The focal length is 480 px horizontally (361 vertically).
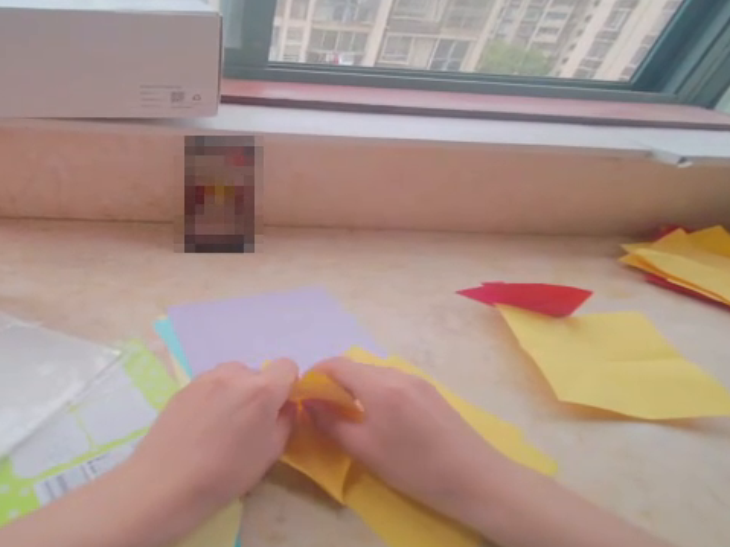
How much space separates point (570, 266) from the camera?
0.683 metres

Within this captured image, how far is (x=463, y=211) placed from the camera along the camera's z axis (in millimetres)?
700

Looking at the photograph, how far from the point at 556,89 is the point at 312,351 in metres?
0.722

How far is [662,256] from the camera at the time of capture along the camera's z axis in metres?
0.717

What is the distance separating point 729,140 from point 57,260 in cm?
87.5

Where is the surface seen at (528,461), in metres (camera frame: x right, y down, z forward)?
(0.107, 0.172, 0.391)

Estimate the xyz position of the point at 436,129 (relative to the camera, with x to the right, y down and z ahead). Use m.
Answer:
(0.084, -0.235, 0.617)

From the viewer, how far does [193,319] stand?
424 millimetres

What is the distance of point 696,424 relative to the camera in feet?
1.522

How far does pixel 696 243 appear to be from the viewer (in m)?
0.749

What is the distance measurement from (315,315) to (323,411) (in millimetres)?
145

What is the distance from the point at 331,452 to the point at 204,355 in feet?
0.456

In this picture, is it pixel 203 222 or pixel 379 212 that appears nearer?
pixel 203 222

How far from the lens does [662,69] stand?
0.953 meters

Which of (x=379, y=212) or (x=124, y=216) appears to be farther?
(x=379, y=212)

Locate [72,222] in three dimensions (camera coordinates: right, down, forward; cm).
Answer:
(-36.2, -8.3, 53.4)

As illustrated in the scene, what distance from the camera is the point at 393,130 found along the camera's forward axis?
0.594 m

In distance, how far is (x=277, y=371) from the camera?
300 millimetres

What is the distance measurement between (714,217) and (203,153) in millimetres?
733

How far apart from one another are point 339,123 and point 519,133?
0.233m
